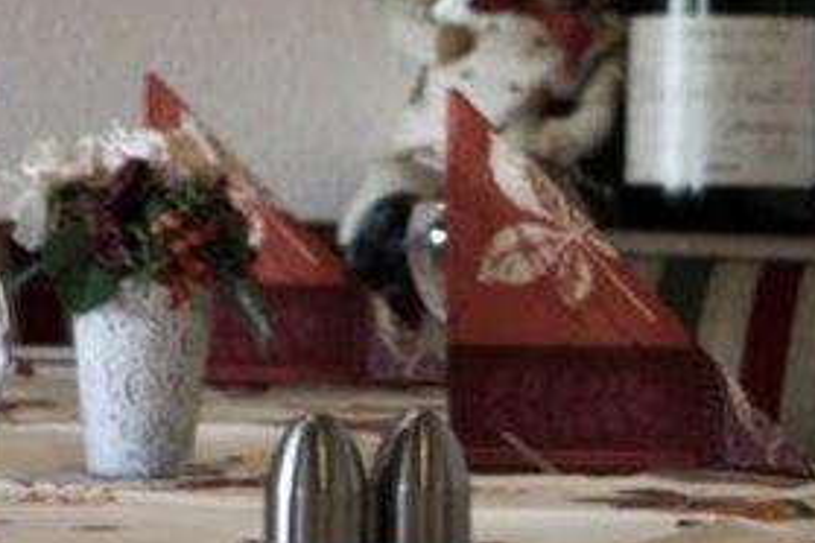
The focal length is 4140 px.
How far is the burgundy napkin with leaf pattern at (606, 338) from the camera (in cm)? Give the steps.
Opposite edges: (451, 93), (794, 474)
Real size ≈ 29.7 cm
Size in the image = √((794 - 451)² + (474 - 93)²) = 513 px
Depth = focal length × real size / size in the image = 4140 × 29.7 / 513 = 239.7 cm
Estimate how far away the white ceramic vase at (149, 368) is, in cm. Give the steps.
Opposite edges: (141, 283), (141, 479)
Real size ≈ 10.6 cm
Size in the image = 479 - 283 = 196 px
Depth = focal length × real size / size in the image = 4140 × 10.6 / 196 = 223.9 cm
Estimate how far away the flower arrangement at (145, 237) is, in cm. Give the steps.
Opposite edges: (13, 228), (257, 228)
Real size ≈ 13.2 cm
Size in the image = 257 - 13 = 244 px
Depth = focal length × real size / size in the image = 4140 × 13.2 / 244 = 224.0 cm
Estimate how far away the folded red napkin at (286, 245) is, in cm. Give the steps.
Opposite edges: (159, 74), (239, 386)
Real size ≈ 24.5 cm
Size in the image = √((239 - 159)² + (386 - 74)²) = 322 px
Depth = focal length × real size / size in the image = 4140 × 24.5 / 322 = 315.0 cm
